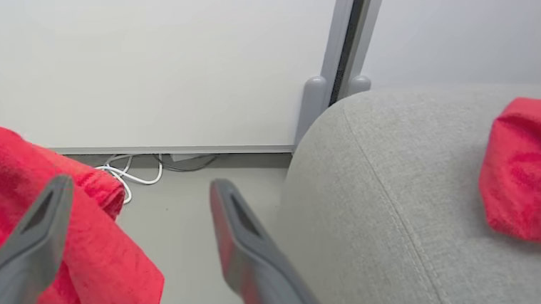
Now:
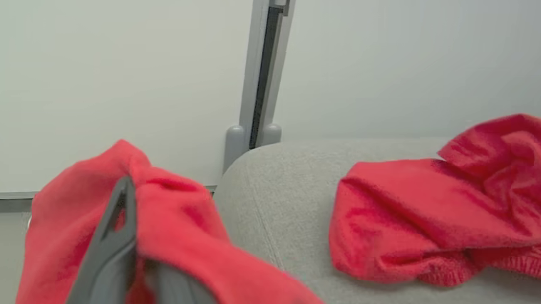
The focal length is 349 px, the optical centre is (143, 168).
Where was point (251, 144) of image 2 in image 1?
[333, 99]
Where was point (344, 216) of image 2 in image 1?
[505, 162]
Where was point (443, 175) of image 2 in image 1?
out of view
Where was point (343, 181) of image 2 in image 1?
[499, 120]
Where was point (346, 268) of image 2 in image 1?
[507, 227]
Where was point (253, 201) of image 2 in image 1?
[359, 150]
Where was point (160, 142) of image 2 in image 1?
[227, 95]
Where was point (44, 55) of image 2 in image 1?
out of view
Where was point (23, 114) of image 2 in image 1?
[82, 63]
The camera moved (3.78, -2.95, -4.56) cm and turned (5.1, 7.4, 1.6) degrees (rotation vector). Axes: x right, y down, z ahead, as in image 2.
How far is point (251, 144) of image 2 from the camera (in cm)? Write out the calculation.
Same point in image 1: (333, 99)
Lens distortion: small
With the camera's turn undone = (333, 99) rotated by (-5.1, -7.4, -1.6) degrees = (275, 130)
Disparity in x = 275 − 251 = 24 px
Pixels from centre = 275 − 143 = 132 px
Depth = (focal length × move right − pixels from centre × move ahead) / disparity = (349 × 3.78 − 132 × (-4.56)) / 24 = (1319.22 − (-601.92)) / 24 = 1921.14 / 24 = 80.0 cm
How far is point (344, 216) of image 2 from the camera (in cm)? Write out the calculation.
Same point in image 1: (505, 162)
Lens distortion: too large to triangulate
Estimated depth ≈ 28.7 cm
